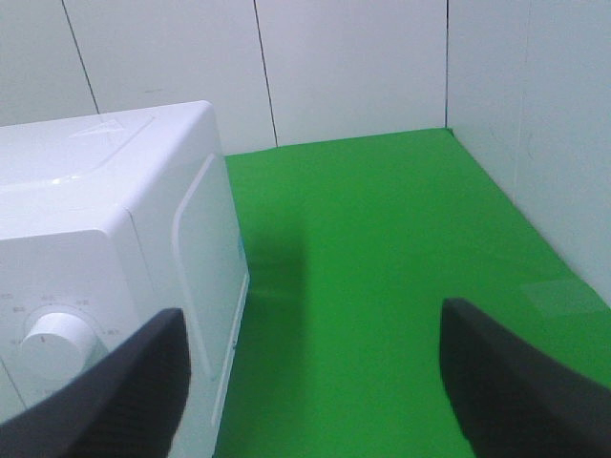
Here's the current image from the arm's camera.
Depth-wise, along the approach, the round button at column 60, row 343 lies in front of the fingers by 12.6 centimeters.
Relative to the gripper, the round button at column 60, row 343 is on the left.
